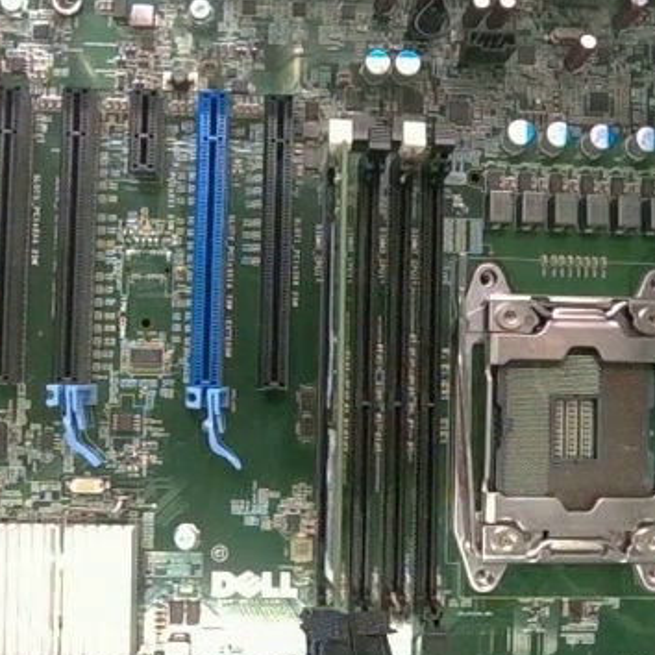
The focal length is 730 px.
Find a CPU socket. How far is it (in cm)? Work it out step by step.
Pixel: (574, 402)
Opposite edges: (580, 298), (580, 563)
Span in pixels = 563 - 298 = 265 px
True span: about 8.3 cm
Depth = focal length * true span / span in pixels = 730 * 8.3 / 265 = 22.9 cm
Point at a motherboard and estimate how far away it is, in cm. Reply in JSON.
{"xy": [383, 285], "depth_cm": 23.0}
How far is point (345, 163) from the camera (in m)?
0.208
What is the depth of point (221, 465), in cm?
22.7
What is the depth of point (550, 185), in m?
0.235
